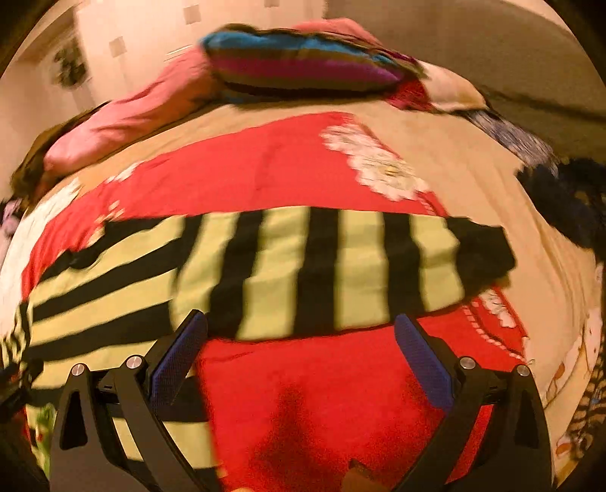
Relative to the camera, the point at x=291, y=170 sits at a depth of 33.4 cm.
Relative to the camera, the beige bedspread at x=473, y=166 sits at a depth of 34.0 cm.
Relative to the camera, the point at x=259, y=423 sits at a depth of 14.5 cm.
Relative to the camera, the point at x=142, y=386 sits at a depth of 5.6 cm.
